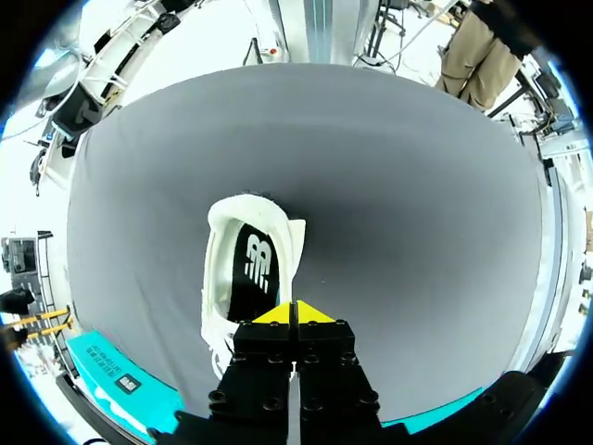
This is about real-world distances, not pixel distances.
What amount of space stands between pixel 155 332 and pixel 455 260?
0.527 metres

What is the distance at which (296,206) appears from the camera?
24.2cm

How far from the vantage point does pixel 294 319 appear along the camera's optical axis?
0.098 meters

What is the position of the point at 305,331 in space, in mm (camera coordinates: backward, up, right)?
(-80, -47, 5)

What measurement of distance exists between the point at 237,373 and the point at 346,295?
0.198 metres

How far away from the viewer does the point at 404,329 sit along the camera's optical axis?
223 mm

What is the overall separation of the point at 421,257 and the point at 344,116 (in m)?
0.224

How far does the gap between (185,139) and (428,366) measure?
566 millimetres

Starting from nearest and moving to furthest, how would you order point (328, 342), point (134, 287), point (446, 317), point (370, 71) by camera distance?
point (328, 342)
point (446, 317)
point (370, 71)
point (134, 287)

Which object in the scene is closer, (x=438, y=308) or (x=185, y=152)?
(x=438, y=308)

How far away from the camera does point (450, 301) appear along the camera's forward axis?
21.7 cm

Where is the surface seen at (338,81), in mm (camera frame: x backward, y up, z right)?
(-242, 232, 70)

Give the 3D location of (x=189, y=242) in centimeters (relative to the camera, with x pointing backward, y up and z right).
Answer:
(-25.4, -2.2, -15.3)

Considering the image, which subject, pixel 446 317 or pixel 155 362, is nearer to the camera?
pixel 446 317

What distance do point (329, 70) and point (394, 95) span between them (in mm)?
114

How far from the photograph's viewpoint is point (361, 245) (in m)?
0.233

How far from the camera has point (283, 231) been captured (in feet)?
0.507

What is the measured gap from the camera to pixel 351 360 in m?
0.065

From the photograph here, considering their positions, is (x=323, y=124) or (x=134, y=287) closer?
(x=323, y=124)

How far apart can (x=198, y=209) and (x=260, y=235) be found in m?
0.120

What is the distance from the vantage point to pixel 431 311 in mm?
220

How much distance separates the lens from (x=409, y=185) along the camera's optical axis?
0.230 m

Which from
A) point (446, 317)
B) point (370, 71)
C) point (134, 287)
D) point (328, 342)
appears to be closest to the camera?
point (328, 342)
